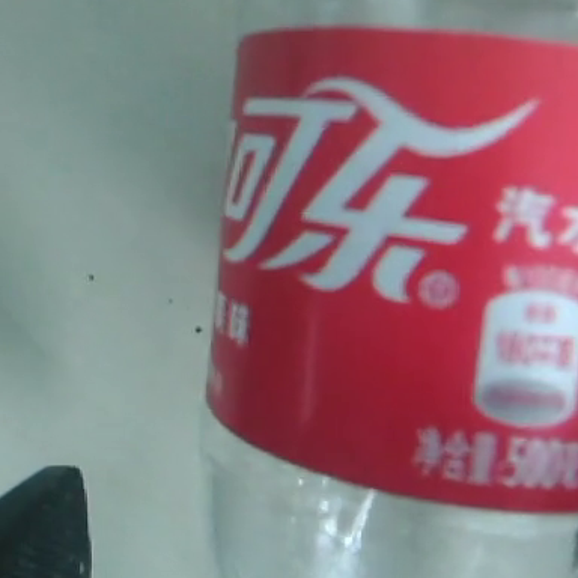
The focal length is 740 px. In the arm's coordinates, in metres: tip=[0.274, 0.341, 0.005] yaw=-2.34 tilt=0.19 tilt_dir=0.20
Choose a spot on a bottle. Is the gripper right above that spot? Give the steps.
Bottle: pixel (479, 170)
Spot straight below the gripper: (331, 512)
Gap right in the image ≈ 0.019 m
Gap up in the image ≈ 0.057 m
Image right, in the arm's axes = (cos(yaw), sin(yaw)) = (cos(-2.34), sin(-2.34)) = (-0.696, -0.718)
Image up, in the arm's axes = (-sin(yaw), cos(yaw)) = (0.718, -0.696)
Move = gap right × image right + gap up × image up = 0.019 × (-0.696, -0.718) + 0.057 × (0.718, -0.696) = (0.028, -0.053) m
Target = tip + move = (0.274, 0.341) + (0.028, -0.053) = (0.302, 0.288) m
Distance to move = √(0.028² + (-0.053)²) = 0.060 m
Lined up (within 0.02 m)? 0.060 ≥ 0.02, so no
